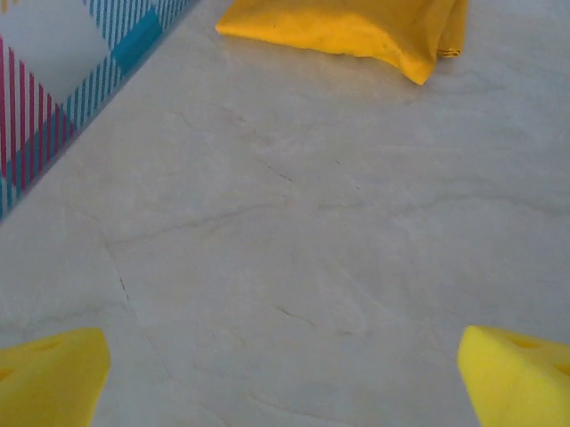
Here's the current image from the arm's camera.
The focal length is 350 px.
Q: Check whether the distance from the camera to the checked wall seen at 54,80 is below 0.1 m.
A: no
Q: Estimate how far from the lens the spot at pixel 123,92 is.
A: 33.4 cm.
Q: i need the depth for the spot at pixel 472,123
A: Maybe 28.5 cm.
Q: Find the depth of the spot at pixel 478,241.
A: The depth is 23.8 cm.
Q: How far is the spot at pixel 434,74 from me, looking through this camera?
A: I'd say 31.4 cm.
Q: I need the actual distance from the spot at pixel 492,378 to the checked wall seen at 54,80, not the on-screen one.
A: approx 40.2 cm
